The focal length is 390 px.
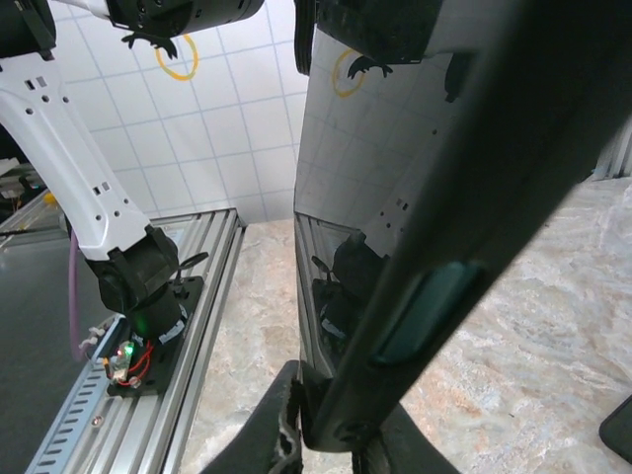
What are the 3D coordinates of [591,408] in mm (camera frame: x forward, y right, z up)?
(351, 249, -157)

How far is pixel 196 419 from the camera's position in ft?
1.311

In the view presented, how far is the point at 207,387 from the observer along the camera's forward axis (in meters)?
0.430

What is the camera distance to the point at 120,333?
0.523 metres

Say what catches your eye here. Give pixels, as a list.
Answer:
- phone (370, 168)

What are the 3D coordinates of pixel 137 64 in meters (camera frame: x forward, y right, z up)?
(0.621, -0.295, 0.280)

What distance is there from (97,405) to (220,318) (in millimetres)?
168

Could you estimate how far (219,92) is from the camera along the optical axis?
648mm

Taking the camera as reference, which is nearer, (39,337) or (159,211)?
(39,337)

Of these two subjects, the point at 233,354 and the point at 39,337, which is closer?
the point at 233,354

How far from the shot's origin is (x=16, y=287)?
65.5 centimetres

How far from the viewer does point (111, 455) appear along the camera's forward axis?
1.245ft

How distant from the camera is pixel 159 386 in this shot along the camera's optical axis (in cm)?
42.8

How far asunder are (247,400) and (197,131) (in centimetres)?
47.6

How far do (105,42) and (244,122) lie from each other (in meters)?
0.243

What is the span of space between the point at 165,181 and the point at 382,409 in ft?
2.473

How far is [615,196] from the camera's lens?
62.8cm

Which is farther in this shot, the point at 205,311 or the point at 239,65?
the point at 239,65
